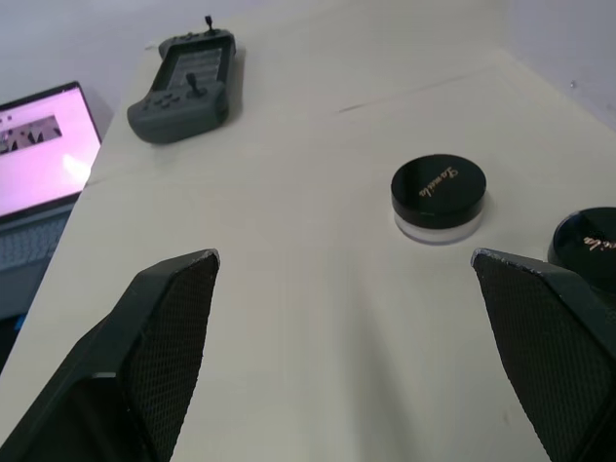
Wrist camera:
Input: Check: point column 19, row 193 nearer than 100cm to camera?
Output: yes
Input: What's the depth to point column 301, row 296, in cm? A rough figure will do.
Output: 22cm
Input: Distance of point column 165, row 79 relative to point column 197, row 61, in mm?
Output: 53mm
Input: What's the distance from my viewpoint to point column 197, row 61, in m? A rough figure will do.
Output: 0.48m
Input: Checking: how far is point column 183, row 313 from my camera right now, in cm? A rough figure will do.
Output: 8cm
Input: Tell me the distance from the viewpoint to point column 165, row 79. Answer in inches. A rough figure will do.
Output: 18in
